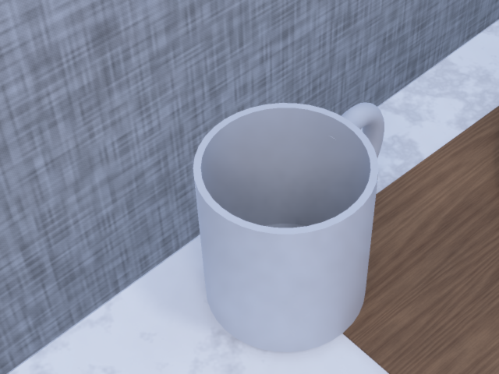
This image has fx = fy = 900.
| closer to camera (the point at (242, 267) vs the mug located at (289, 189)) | the point at (242, 267) |
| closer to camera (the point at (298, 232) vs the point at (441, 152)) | the point at (298, 232) |
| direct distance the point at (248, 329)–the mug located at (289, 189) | 7 cm |
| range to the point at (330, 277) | 35 cm |
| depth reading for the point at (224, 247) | 34 cm |
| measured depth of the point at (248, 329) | 37 cm |
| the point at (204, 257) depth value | 37 cm |
